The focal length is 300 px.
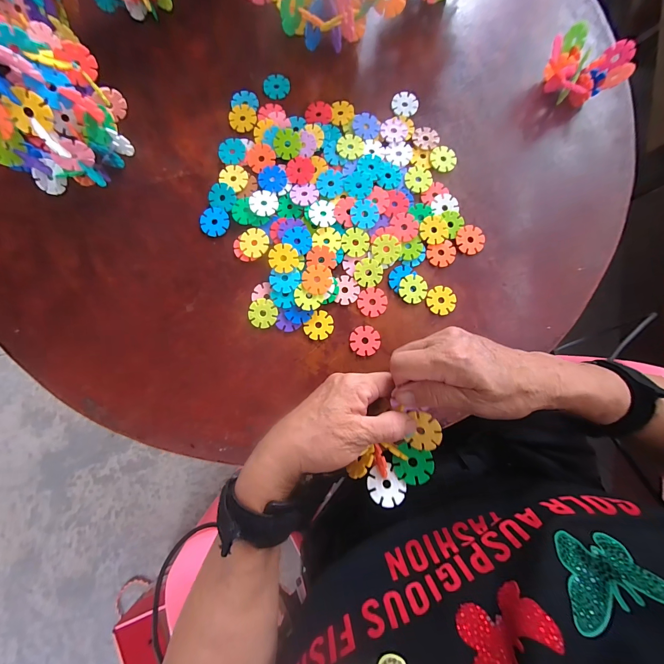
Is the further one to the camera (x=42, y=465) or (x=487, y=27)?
(x=42, y=465)

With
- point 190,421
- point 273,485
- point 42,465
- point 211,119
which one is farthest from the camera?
point 42,465

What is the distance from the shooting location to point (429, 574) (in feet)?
0.663

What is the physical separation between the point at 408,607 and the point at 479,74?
53.0 centimetres

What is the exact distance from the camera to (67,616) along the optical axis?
0.754 metres

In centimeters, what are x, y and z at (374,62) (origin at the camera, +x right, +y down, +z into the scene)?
(5.2, -32.9, 36.9)

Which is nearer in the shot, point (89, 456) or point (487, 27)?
point (487, 27)

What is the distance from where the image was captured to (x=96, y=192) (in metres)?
0.339

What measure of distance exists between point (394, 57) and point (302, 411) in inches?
17.08

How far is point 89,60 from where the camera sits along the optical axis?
0.268 meters

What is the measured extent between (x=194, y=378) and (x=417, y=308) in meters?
0.250

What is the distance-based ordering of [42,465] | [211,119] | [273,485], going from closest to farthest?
[273,485] < [211,119] < [42,465]

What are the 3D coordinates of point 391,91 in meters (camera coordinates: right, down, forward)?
(0.071, -0.287, 0.360)

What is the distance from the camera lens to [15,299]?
32.6 cm

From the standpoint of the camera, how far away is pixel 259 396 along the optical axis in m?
0.315

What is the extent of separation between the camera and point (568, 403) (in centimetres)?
21.4

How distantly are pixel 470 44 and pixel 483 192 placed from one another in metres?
0.193

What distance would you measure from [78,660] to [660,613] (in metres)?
1.192

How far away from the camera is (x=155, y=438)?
1.009ft

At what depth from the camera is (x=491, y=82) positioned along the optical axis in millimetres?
364

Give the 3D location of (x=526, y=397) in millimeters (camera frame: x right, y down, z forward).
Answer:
(135, 46, 210)

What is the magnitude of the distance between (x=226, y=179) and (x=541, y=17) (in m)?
0.440

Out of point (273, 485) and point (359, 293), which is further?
point (359, 293)
